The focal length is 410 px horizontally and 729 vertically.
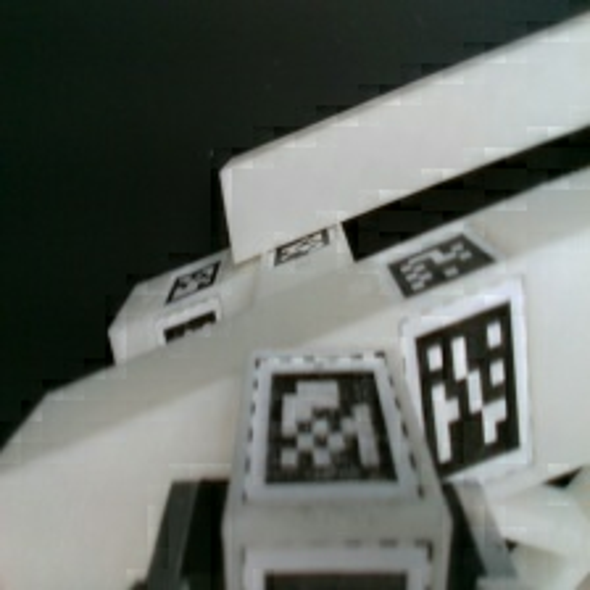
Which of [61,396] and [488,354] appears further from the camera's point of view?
[61,396]

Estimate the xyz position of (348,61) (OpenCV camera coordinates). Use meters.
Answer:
(0.021, -0.054, 0.175)

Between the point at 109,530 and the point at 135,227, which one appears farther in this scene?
the point at 135,227

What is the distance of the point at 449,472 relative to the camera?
0.308 ft

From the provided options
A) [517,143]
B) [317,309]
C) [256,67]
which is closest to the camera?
[317,309]

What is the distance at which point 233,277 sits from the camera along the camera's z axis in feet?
0.518

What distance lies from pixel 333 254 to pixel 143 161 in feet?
0.306

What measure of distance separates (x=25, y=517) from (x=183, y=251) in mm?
101

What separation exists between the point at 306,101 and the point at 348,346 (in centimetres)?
10.1

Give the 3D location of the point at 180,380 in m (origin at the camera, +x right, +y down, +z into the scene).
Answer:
(-0.028, 0.012, 0.099)

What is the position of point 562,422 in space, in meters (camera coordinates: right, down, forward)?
(0.059, 0.017, 0.093)

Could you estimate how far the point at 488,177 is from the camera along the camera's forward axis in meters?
0.180

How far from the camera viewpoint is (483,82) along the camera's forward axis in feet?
0.480

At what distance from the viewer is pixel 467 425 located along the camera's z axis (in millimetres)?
93

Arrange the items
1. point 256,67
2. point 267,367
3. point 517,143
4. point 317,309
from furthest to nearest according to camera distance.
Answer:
1. point 256,67
2. point 517,143
3. point 317,309
4. point 267,367

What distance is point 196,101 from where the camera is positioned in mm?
178

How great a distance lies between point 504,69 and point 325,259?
73mm

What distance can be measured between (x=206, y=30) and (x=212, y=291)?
63 millimetres

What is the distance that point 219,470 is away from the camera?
3.69 inches

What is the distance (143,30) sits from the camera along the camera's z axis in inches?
6.87

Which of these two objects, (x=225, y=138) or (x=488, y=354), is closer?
(x=488, y=354)

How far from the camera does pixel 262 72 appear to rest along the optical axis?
17.6cm
